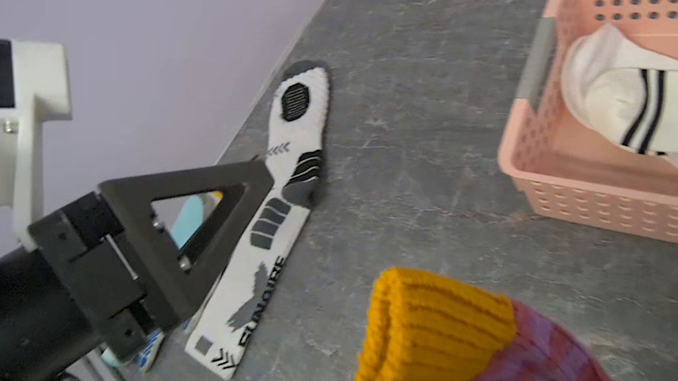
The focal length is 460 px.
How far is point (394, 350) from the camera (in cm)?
9.6
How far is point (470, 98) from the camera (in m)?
0.49
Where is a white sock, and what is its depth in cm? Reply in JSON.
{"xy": [299, 107], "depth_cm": 58.1}
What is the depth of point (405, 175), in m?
0.48
